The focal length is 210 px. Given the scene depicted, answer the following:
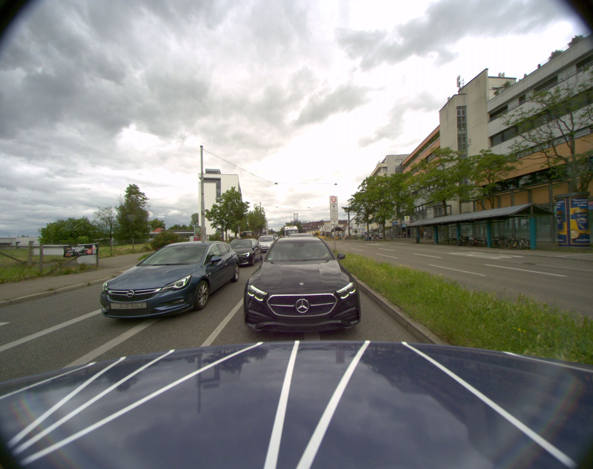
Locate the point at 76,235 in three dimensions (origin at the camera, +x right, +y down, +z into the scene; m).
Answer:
(-39.91, -0.22, 37.55)

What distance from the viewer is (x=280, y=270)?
4220 millimetres

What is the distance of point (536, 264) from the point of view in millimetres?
11761

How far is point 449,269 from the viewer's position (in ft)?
32.4

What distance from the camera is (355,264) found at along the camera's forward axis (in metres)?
8.93

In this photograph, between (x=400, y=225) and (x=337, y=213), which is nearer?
(x=337, y=213)

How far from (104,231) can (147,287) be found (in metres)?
55.2

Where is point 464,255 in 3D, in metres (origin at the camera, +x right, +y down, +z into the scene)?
(13.24, 1.46, 16.48)

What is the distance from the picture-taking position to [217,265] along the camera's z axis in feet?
16.8

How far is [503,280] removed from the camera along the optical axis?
759 cm

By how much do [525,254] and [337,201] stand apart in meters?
14.4

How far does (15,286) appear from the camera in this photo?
283 inches

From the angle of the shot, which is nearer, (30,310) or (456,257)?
(30,310)

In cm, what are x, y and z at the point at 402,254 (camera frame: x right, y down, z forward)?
(858, 145, 1702)

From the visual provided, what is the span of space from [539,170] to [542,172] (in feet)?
1.31

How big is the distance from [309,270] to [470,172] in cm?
2963

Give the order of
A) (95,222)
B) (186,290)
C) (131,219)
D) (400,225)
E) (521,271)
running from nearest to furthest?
(186,290) < (521,271) < (95,222) < (131,219) < (400,225)

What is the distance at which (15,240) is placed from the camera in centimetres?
4004

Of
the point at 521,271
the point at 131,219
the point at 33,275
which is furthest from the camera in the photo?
the point at 131,219

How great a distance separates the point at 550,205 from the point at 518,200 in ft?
17.6

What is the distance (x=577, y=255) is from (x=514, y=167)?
12.7 metres

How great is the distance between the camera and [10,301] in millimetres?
5663

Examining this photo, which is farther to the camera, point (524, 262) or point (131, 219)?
point (131, 219)
